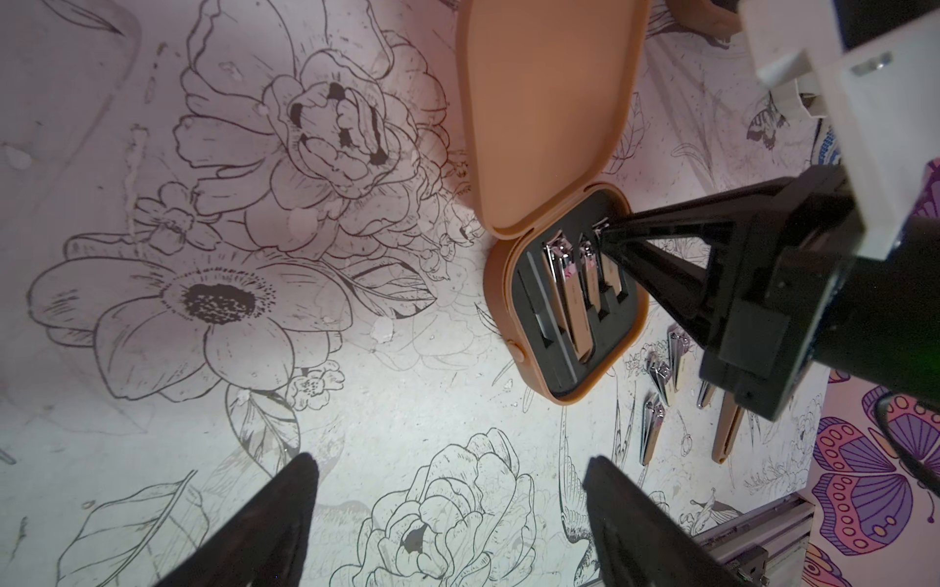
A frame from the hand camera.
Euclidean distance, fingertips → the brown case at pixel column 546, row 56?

The brown case at pixel column 546, row 56 is 6.6 in away.

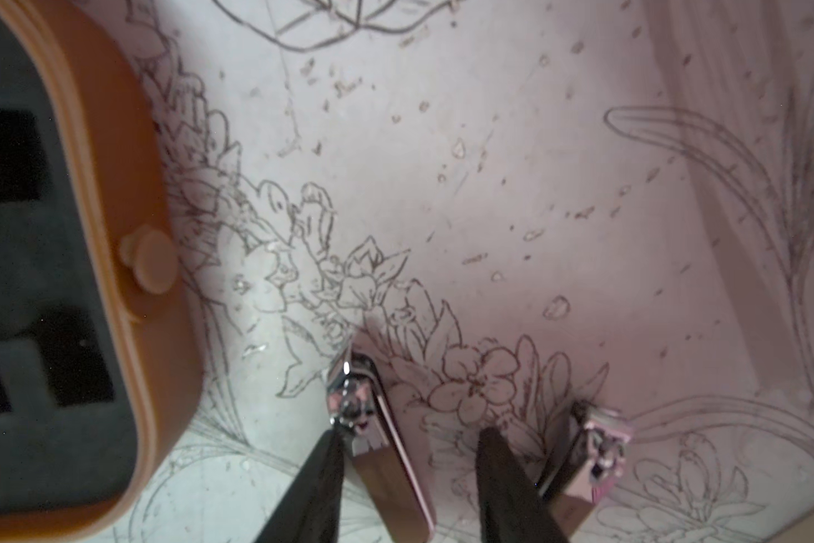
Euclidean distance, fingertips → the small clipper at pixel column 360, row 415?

The small clipper at pixel column 360, row 415 is 0.8 in away.

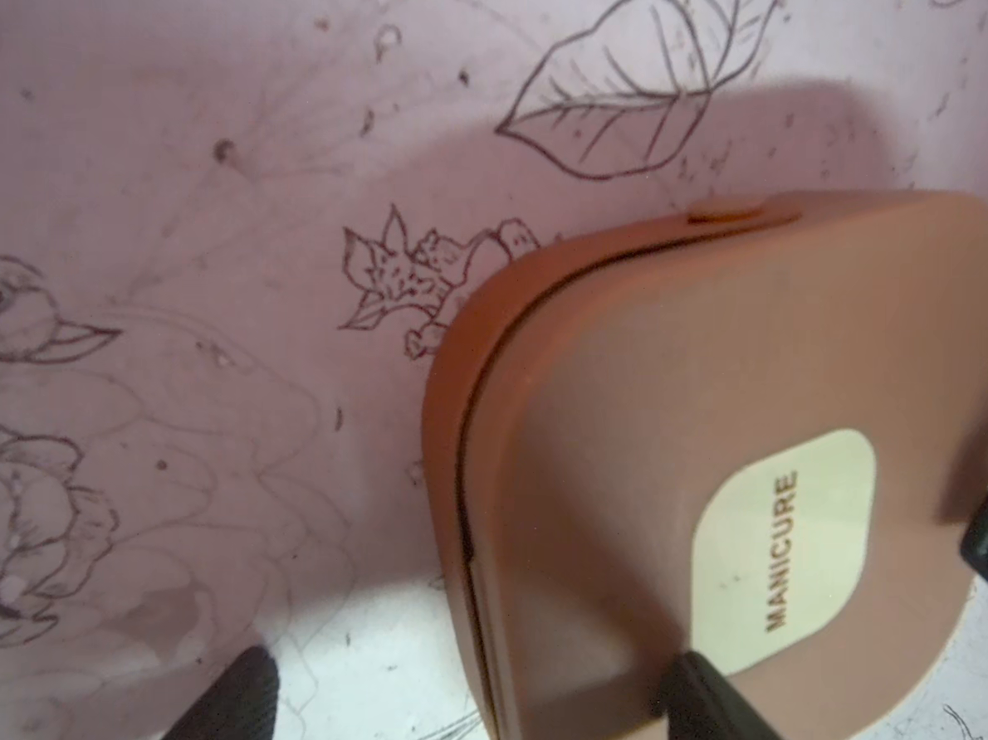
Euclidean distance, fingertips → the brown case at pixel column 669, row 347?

The brown case at pixel column 669, row 347 is 2.5 in away.

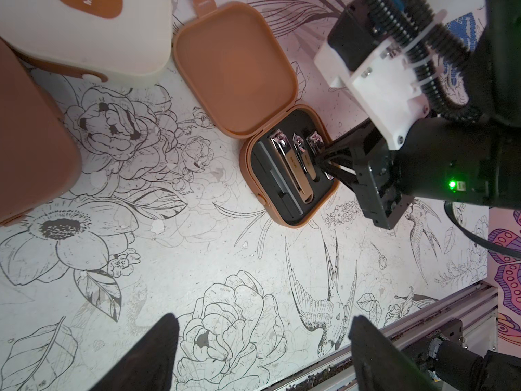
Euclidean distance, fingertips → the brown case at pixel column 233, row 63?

The brown case at pixel column 233, row 63 is 8.9 in away.

